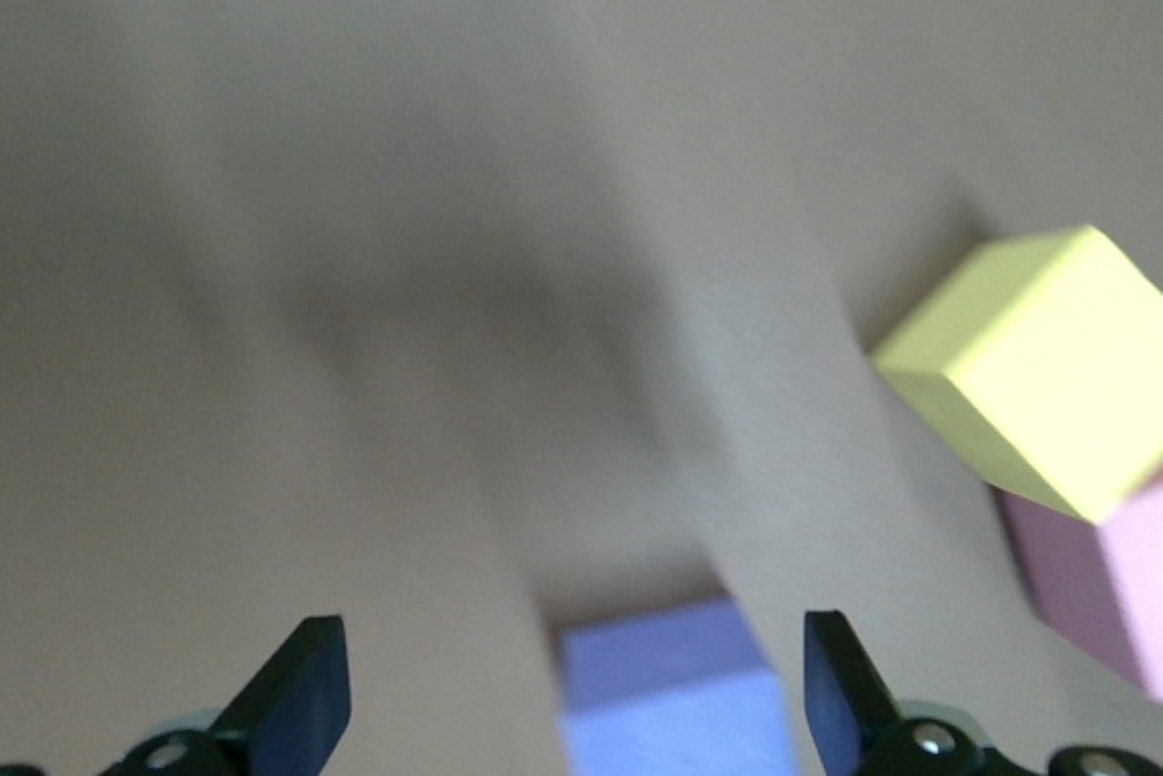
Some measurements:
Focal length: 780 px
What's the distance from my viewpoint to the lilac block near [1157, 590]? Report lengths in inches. 8.5
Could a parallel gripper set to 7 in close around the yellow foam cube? Yes
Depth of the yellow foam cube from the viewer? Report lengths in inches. 8.3
